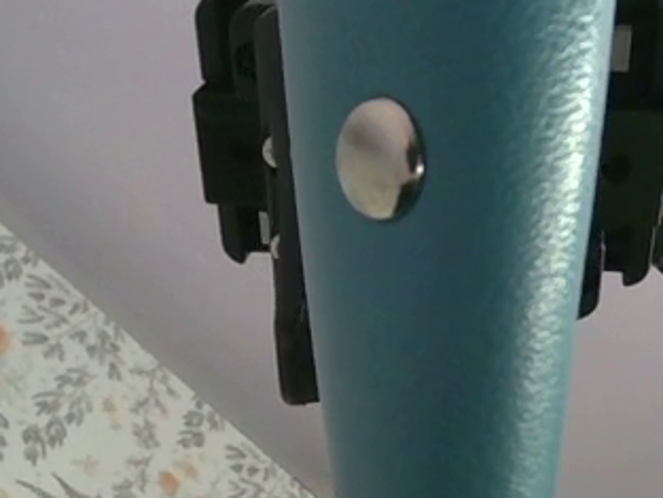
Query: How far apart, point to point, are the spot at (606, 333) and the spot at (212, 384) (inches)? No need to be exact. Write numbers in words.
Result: thirteen inches
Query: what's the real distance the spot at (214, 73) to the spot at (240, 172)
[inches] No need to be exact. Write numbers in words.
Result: one inch
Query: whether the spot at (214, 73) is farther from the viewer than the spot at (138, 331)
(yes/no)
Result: no
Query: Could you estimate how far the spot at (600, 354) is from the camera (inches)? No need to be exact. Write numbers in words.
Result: thirty inches
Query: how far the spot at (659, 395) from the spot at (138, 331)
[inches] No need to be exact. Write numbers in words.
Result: seventeen inches
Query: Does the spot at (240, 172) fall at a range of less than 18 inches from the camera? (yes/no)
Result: yes
